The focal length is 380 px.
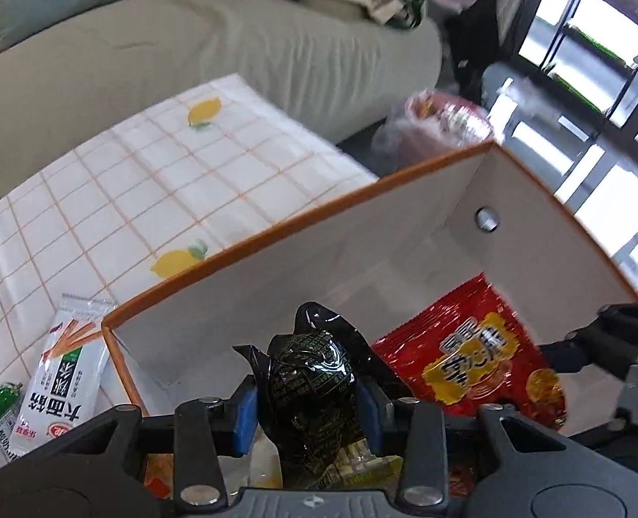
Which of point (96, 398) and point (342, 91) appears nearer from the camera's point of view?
point (96, 398)

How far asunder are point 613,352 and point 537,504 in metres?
0.15

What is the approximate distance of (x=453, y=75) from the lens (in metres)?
1.05

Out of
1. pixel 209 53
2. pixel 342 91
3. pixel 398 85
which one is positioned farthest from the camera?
pixel 398 85

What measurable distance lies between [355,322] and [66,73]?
22.80 inches

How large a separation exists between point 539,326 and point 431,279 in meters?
0.11

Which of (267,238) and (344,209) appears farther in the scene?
(344,209)

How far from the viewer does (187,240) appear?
0.31m

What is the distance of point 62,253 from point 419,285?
31.9cm

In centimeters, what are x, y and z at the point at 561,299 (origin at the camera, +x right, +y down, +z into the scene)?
(20.1, 2.9, 26.6)

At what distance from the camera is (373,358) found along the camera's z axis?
0.495 feet

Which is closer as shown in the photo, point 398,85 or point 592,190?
point 398,85

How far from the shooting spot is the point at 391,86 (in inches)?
30.50

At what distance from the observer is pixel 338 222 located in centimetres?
21.3

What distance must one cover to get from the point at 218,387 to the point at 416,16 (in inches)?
34.18

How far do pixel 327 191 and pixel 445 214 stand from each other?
0.371 ft

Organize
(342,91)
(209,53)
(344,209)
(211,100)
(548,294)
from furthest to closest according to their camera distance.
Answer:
(342,91) > (209,53) > (211,100) > (548,294) > (344,209)

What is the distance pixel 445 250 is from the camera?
0.34 meters

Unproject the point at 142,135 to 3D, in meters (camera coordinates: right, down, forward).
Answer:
(-0.199, -0.145, 0.385)

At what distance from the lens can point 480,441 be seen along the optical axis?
0.08 m

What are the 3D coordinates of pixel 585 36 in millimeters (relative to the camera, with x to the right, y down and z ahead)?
(1158, -1011, 1133)

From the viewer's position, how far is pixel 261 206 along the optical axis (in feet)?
1.11

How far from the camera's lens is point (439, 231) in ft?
1.11
